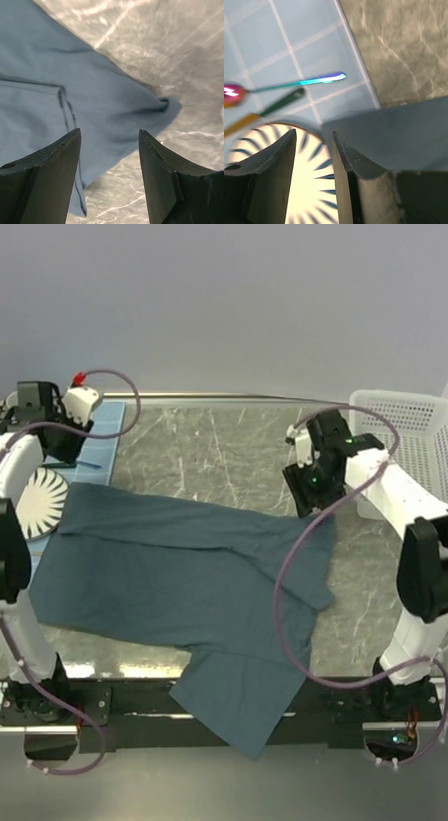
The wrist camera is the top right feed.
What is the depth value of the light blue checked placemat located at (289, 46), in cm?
The light blue checked placemat located at (289, 46) sits about 25.7 cm away.
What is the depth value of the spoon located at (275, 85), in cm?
The spoon located at (275, 85) sits about 26.8 cm away.
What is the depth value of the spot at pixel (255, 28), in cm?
The spot at pixel (255, 28) sits about 26.1 cm away.
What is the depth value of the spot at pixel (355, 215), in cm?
The spot at pixel (355, 215) sits about 6.3 cm away.
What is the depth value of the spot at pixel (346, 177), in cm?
The spot at pixel (346, 177) sits about 6.8 cm away.
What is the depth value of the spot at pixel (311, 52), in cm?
The spot at pixel (311, 52) sits about 25.2 cm away.
